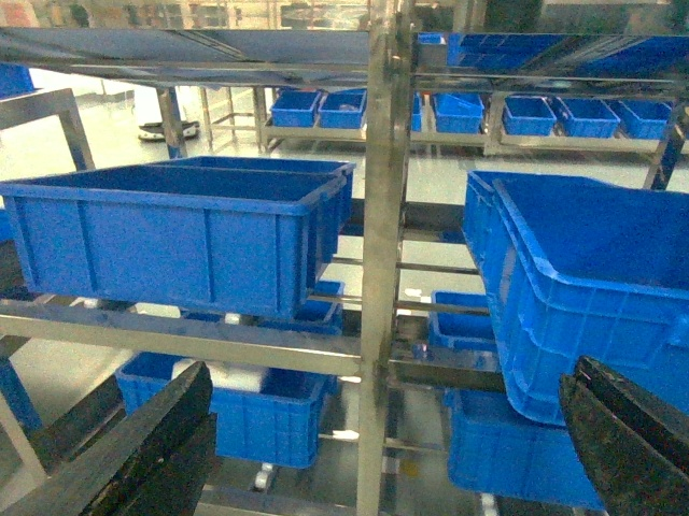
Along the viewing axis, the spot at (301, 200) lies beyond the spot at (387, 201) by 125 mm.
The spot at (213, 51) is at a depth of 551 mm.
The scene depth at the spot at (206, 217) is 584 mm.
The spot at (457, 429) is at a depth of 826 mm.
